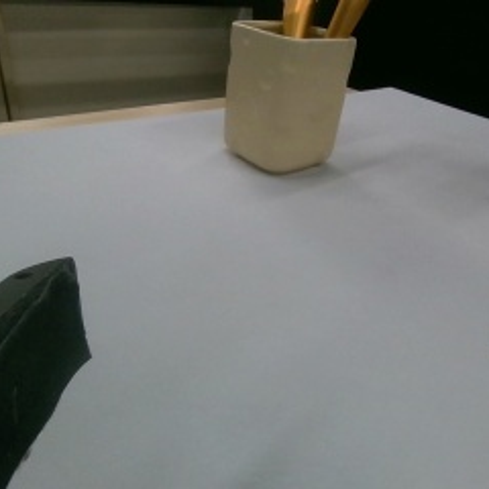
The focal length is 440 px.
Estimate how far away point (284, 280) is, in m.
0.257
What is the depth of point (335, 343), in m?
0.218
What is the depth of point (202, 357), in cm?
20.2
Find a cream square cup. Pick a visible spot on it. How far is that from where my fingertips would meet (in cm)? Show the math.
Where the fingertips would meet: at (284, 274), depth ≈ 11.4 cm
Cream square cup: at (286, 84), depth ≈ 33.0 cm
Ahead = object depth − fingertip depth = 33.0 − 11.4 = 21.6 cm
Right of the fingertips ≈ 1.9 cm
Down from the fingertips ≈ -12.7 cm
Distance = √(ahead² + right² + down²) = √(21.6² + 1.9² + (-12.7)²) = 25.1 cm
